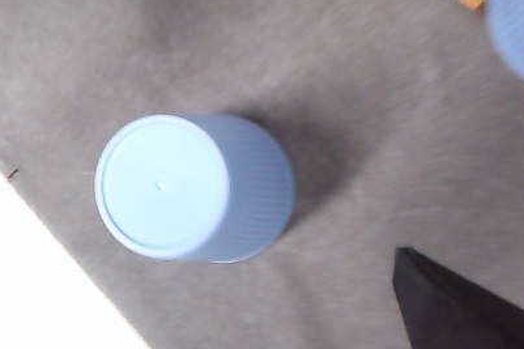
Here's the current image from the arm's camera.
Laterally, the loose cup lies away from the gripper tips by 0.2 inches right.
